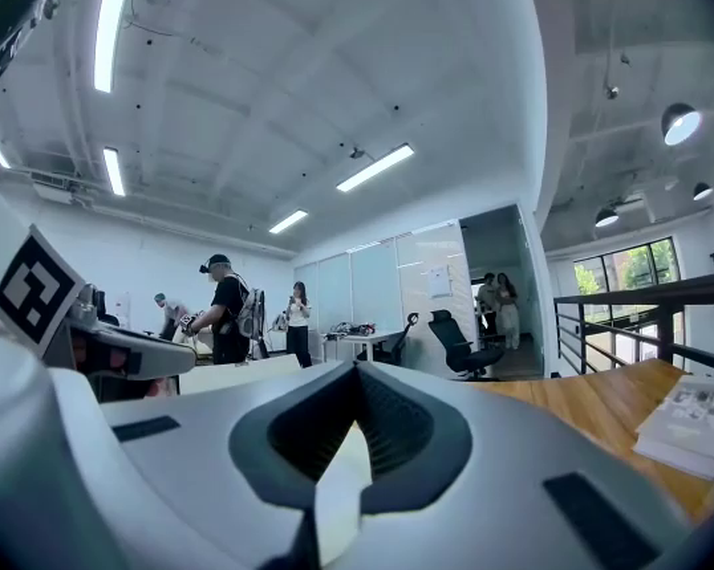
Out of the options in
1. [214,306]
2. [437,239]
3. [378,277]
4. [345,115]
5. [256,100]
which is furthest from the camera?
[378,277]

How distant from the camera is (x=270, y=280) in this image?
16.269 ft

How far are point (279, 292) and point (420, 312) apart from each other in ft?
11.956

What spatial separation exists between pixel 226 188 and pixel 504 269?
6.651 meters

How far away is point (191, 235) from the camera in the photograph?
11.523 feet

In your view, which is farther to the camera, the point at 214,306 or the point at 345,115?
the point at 345,115

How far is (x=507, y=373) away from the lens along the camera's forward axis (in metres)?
2.389

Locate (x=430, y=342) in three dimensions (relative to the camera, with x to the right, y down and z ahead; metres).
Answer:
(1.134, 0.908, 2.960)

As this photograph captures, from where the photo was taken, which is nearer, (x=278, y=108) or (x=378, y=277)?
(x=278, y=108)

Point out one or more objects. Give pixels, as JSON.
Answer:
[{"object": "booklet", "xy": [709, 419]}]

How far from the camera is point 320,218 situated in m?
4.809

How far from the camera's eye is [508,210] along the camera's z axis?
274.2 centimetres

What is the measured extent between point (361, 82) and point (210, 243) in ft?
14.431

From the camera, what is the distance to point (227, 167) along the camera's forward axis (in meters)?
2.963

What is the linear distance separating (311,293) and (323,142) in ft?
11.093

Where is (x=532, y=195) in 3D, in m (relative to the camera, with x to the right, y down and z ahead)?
(2.367, -1.140, 1.981)

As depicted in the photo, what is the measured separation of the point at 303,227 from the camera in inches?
204.68

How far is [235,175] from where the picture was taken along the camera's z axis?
321.0cm
